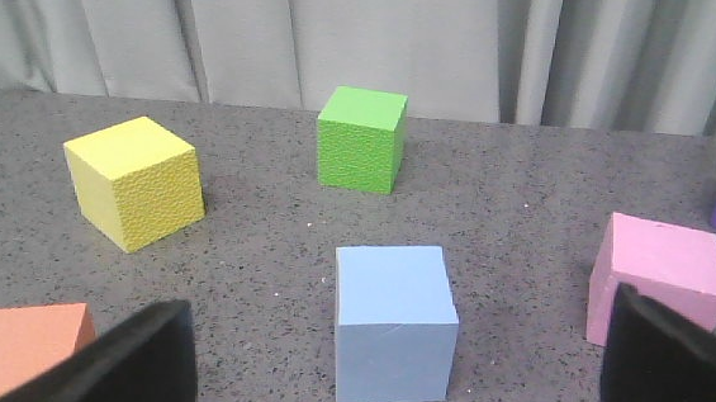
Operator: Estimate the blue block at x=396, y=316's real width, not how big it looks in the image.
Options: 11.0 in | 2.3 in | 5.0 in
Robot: 2.3 in
